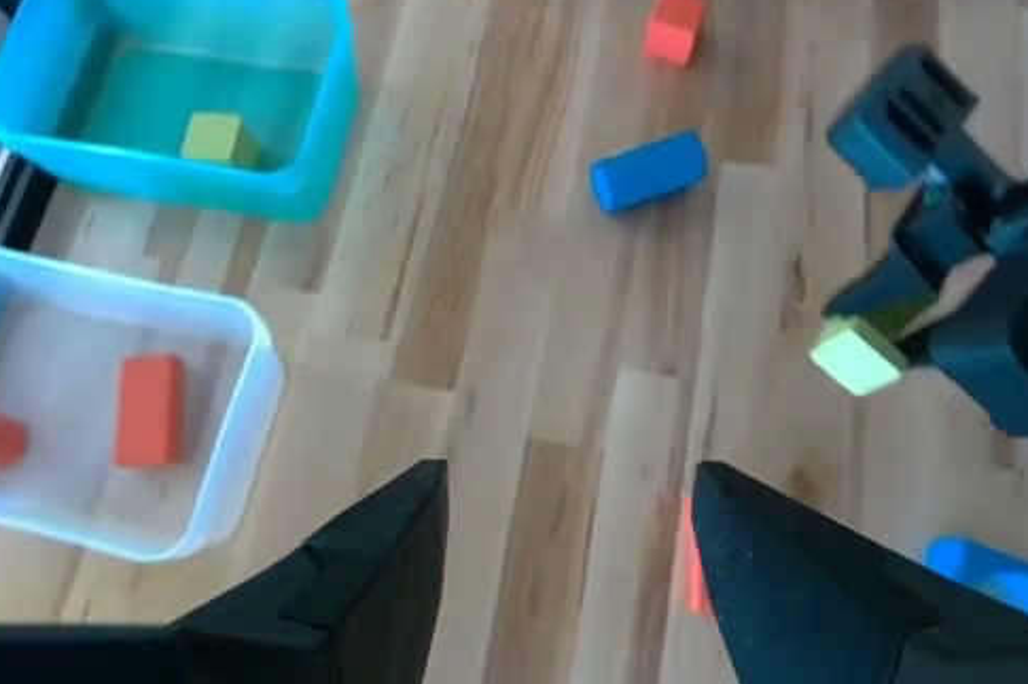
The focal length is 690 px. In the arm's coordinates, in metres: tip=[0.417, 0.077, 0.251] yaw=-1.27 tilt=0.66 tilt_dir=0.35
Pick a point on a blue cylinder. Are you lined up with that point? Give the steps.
Blue cylinder: at (658, 168)
Where the gripper would land if lowered vertically: (560, 569)
Gap right in the image ≈ 0.060 m
Gap up in the image ≈ 0.219 m
Image right, in the arm's axes = (cos(yaw), sin(yaw)) = (cos(-1.27), sin(-1.27)) = (0.296, -0.955)
Image up, in the arm's axes = (-sin(yaw), cos(yaw)) = (0.955, 0.296)
Move = gap right · image right + gap up · image up = 0.060 · (0.296, -0.955) + 0.219 · (0.955, 0.296) = (0.227, 0.008) m
Target = tip + move = (0.417, 0.077) + (0.227, 0.008) = (0.644, 0.085) m
Distance to move = √(0.227² + 0.008²) = 0.227 m
Lined up (within 0.02 m)? 0.227 ≥ 0.02, so no
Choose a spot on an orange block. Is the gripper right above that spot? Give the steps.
Orange block: at (149, 433)
Where the gripper would land if lowered vertically: (560, 569)
Gap right in the image ≈ -0.217 m
Gap up in the image ≈ 0.068 m
Image right, in the arm's axes = (cos(yaw), sin(yaw)) = (cos(-1.27), sin(-1.27)) = (0.296, -0.955)
Image up, in the arm's axes = (-sin(yaw), cos(yaw)) = (0.955, 0.296)
Move = gap right · image right + gap up · image up = -0.217 · (0.296, -0.955) + 0.068 · (0.955, 0.296) = (0.001, 0.227) m
Target = tip + move = (0.417, 0.077) + (0.001, 0.227) = (0.418, 0.304) m
Distance to move = √(0.001² + 0.227²) = 0.227 m
Lined up (within 0.02 m)? 0.227 ≥ 0.02, so no
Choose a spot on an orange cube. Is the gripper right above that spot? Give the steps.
Orange cube: at (658, 49)
Where the gripper would land if lowered vertically: (560, 569)
Gap right in the image ≈ 0.067 m
Gap up in the image ≈ 0.314 m
Image right, in the arm's axes = (cos(yaw), sin(yaw)) = (cos(-1.27), sin(-1.27)) = (0.296, -0.955)
Image up, in the arm's axes = (-sin(yaw), cos(yaw)) = (0.955, 0.296)
Move = gap right · image right + gap up · image up = 0.067 · (0.296, -0.955) + 0.314 · (0.955, 0.296) = (0.320, 0.029) m
Target = tip + move = (0.417, 0.077) + (0.320, 0.029) = (0.737, 0.106) m
Distance to move = √(0.320² + 0.029²) = 0.321 m
Lined up (within 0.02 m)? 0.321 ≥ 0.02, so no
